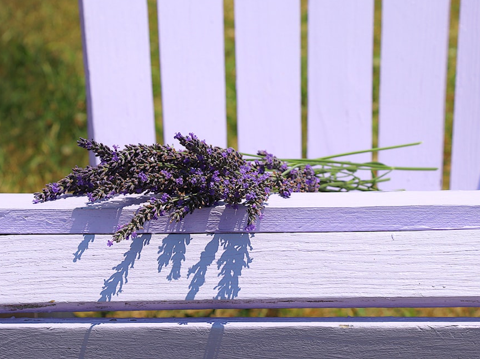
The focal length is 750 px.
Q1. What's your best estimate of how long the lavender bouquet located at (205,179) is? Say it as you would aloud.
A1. three hundred seventy millimetres

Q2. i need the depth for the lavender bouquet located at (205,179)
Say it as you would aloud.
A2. six hundred seventy-five millimetres

